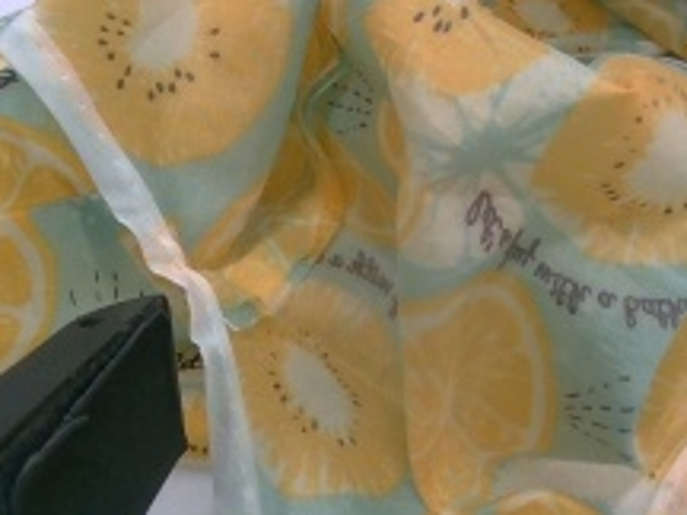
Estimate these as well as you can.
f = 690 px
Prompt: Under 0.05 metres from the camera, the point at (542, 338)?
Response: no

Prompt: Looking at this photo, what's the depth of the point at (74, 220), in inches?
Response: 6.0

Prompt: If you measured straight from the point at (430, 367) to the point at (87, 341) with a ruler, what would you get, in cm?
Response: 6.6

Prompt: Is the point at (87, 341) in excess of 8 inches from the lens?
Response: no

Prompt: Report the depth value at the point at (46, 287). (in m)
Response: 0.154

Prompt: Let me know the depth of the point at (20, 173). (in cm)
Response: 14.9

